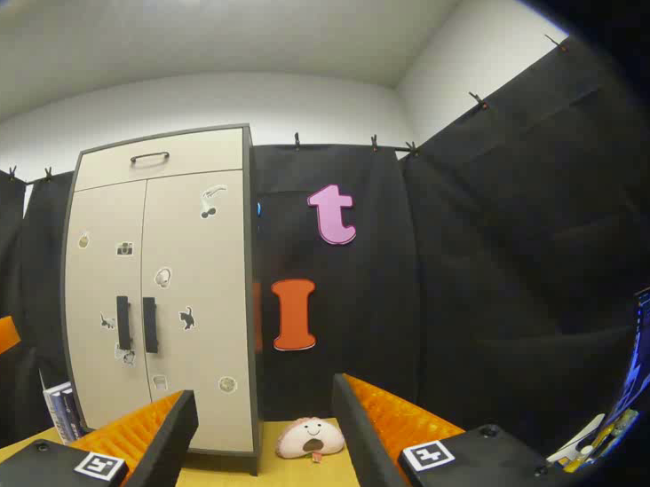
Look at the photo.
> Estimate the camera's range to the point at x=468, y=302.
119.9 cm
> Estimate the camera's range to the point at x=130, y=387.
50.4 cm
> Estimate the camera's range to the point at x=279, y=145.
151.3 cm
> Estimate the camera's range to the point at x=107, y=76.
161.2 cm
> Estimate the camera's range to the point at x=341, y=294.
134.7 cm
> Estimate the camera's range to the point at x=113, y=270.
56.3 cm
